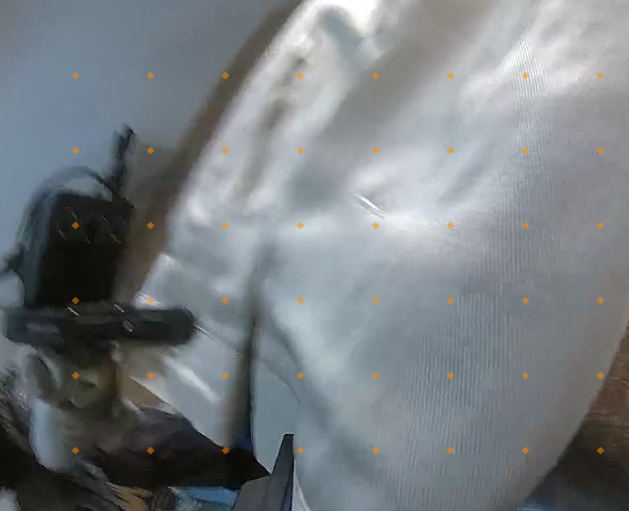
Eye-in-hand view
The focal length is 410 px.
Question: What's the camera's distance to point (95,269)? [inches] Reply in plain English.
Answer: Looks like 9.5 in.

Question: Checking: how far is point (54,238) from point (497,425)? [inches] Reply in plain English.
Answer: It's about 9.6 in.

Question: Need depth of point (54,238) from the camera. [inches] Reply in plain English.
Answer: Looks like 8.3 in.

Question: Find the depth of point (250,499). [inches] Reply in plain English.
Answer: That's 3.2 in.

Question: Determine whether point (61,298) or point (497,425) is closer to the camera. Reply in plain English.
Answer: That's point (497,425).

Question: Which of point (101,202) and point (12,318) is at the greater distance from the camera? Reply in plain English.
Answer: Point (101,202) is further away.

